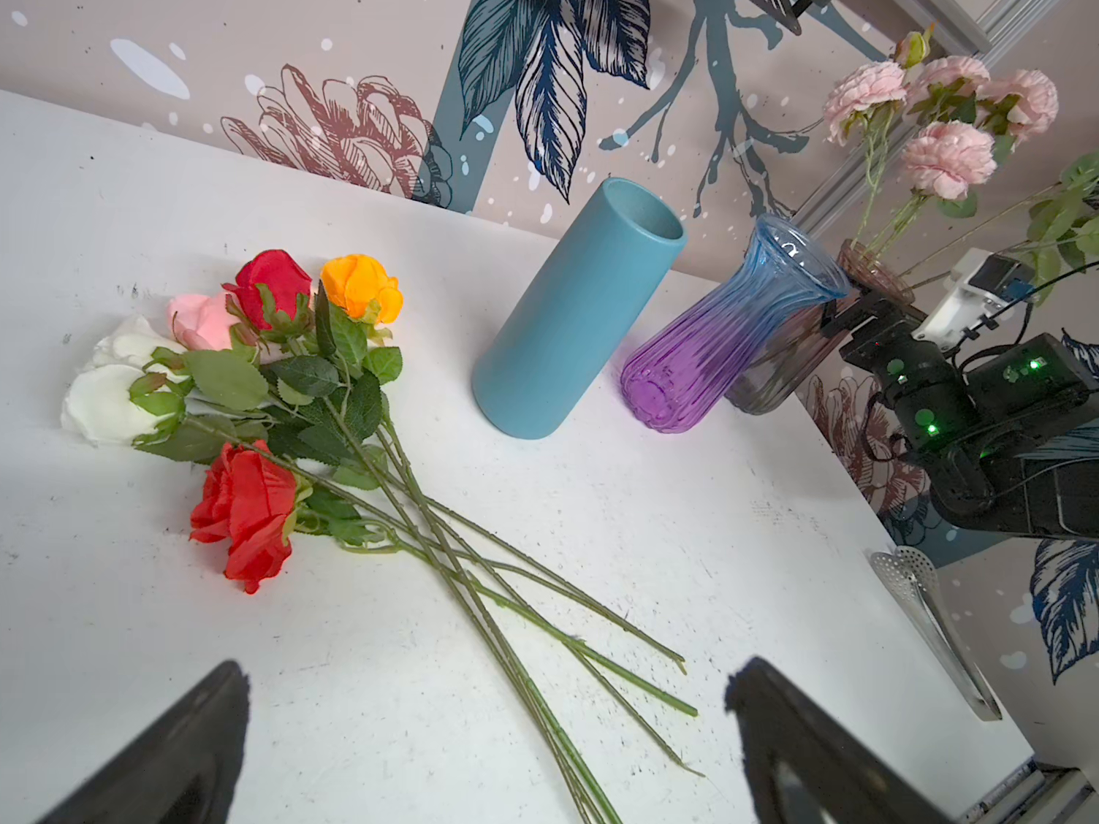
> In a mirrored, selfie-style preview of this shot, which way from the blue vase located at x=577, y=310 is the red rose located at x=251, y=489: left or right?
right
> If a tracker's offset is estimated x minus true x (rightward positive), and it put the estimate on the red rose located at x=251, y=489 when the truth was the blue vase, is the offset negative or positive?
negative
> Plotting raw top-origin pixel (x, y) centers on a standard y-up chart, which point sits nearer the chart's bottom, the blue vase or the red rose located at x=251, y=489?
the blue vase
